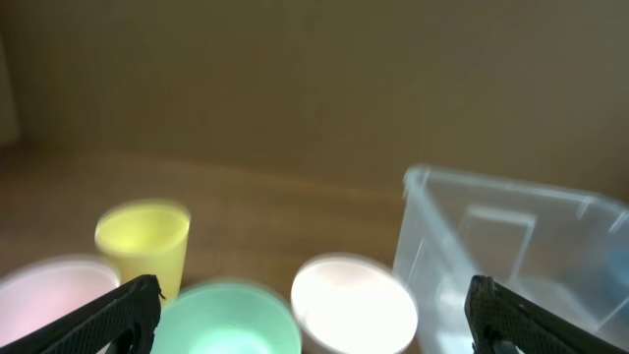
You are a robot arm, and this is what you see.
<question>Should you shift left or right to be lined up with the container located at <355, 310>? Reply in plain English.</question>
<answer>That's right.</answer>
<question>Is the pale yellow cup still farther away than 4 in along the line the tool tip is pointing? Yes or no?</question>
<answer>yes</answer>
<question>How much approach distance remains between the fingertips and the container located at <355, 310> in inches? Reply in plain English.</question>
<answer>Around 5.7 in forward.</answer>
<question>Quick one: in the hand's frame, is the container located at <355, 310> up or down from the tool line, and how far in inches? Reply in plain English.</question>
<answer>About 6.8 in down.</answer>
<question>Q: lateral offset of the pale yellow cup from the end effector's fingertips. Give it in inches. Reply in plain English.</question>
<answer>Looks like 7.0 in to the left.</answer>
